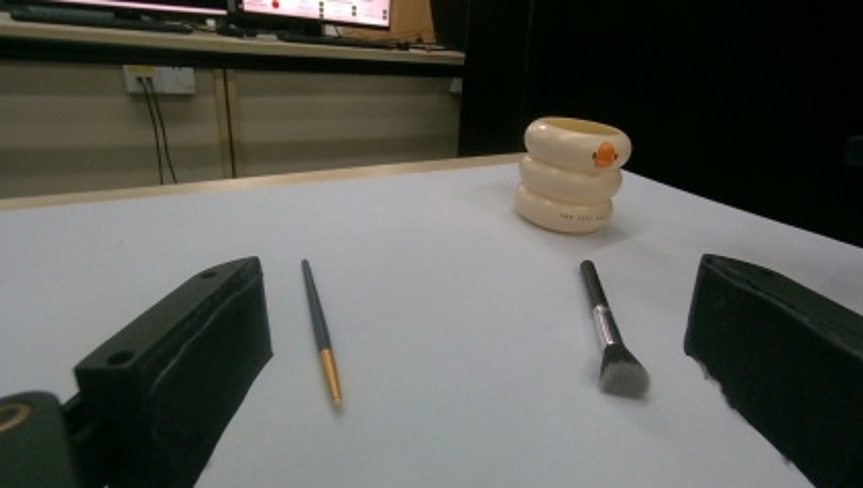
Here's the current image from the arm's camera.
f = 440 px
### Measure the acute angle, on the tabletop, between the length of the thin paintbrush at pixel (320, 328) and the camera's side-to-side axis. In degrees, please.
70

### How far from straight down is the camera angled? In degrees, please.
65

